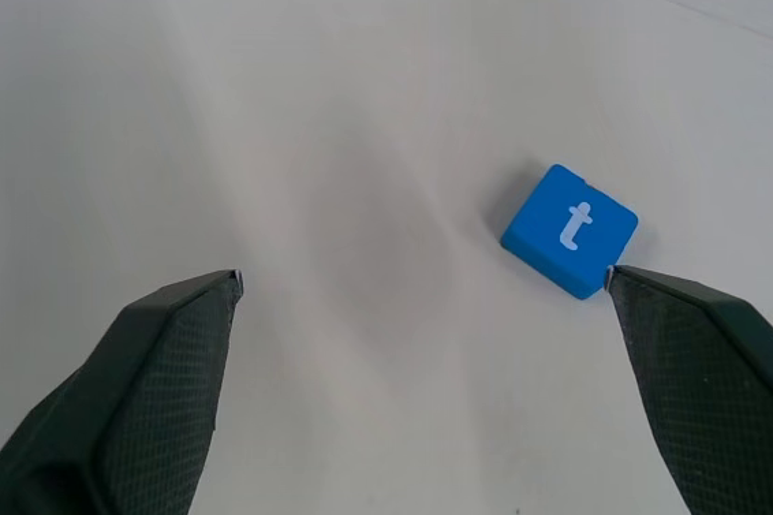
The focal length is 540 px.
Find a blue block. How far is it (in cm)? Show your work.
Pixel: (572, 230)
Endpoints: (544, 274), (598, 192)
Span in pixels = sqrt((598 - 544)^2 + (274 - 192)^2) = 98 px
Physical span ≈ 3.0 cm
Depth = focal length * physical span / span in pixels = 540 * 3.0 / 98 = 16.5 cm
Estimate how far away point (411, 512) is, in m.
0.132
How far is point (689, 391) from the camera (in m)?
0.076
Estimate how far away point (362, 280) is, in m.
0.158
